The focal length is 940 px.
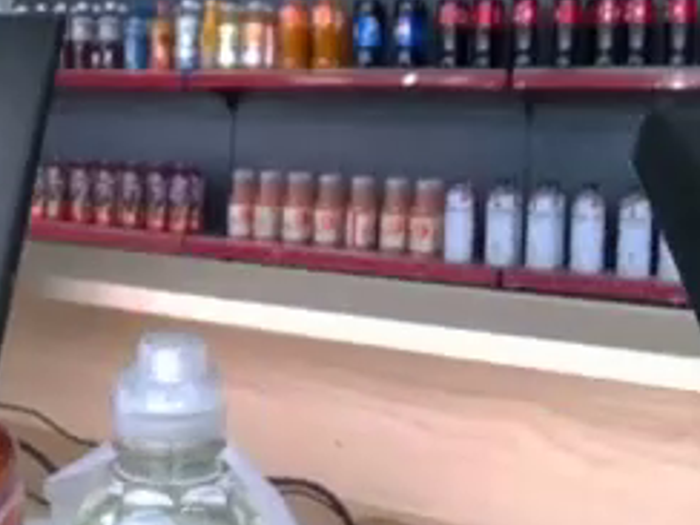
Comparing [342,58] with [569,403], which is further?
[342,58]

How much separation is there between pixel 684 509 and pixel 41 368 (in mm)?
490

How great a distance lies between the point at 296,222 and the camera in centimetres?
211.0

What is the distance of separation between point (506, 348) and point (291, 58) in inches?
64.20

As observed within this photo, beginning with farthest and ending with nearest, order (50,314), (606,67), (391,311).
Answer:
(606,67) → (50,314) → (391,311)

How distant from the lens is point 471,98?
2.131m

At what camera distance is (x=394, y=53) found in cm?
202.6

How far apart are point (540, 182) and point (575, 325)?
1.603 metres

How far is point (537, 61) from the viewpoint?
1967 millimetres

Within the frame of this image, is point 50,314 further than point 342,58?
No

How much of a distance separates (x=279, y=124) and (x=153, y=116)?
34.9 centimetres

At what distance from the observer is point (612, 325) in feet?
1.917

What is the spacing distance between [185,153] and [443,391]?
71.49 inches

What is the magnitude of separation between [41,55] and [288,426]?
1.084 feet

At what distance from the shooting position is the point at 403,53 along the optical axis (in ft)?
6.608

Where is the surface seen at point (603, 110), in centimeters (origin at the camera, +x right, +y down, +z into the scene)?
(52.5, -32.4, 205.9)

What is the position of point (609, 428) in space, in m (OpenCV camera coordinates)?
(0.158, 0.103, 0.629)

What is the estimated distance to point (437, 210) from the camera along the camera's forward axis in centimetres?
206.1

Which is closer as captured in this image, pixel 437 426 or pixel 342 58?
pixel 437 426

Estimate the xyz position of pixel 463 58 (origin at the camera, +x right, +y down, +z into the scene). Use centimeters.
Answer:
(23.0, -42.6, 199.1)

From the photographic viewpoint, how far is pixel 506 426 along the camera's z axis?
65.1 centimetres

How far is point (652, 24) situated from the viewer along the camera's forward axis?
188.6 cm

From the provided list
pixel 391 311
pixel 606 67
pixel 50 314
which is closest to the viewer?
pixel 391 311
